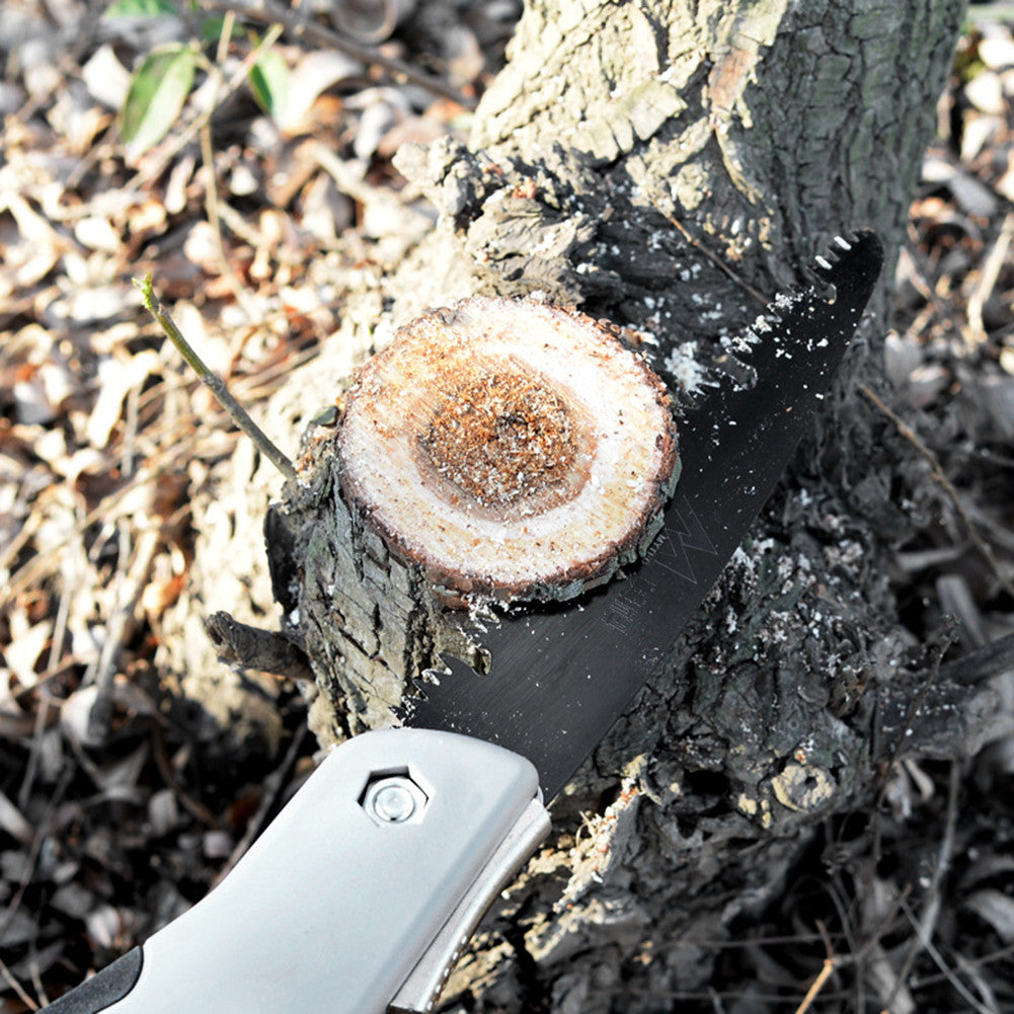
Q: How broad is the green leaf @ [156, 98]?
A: The physical width of the green leaf @ [156, 98] comes out to 2.0 centimetres.
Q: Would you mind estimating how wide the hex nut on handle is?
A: The hex nut on handle is approximately 1.5 centimetres in width.
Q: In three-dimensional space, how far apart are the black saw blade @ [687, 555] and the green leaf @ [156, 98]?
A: Between the black saw blade @ [687, 555] and the green leaf @ [156, 98], the distance is 27.3 centimetres.
